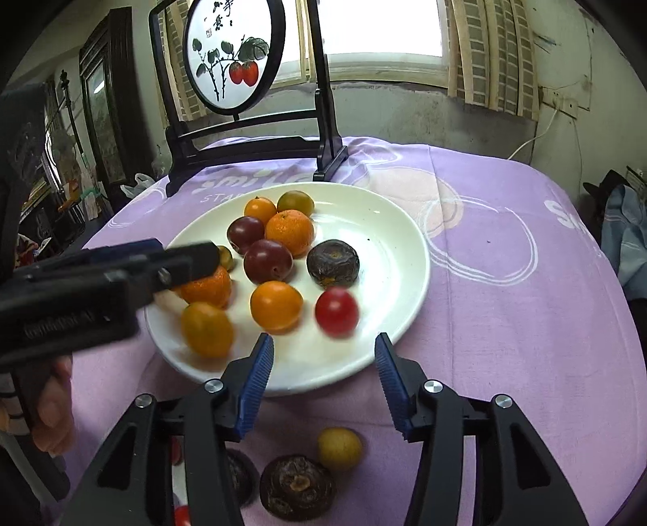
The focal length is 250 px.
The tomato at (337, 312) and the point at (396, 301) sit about 0.049m from each other.
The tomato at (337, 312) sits 0.160m from the camera.
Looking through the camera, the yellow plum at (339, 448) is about 0.109m away.
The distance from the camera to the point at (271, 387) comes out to 0.122m.
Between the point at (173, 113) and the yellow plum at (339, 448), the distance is 0.606m.
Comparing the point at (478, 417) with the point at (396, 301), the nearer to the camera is the point at (478, 417).
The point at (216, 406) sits 0.067m from the camera.
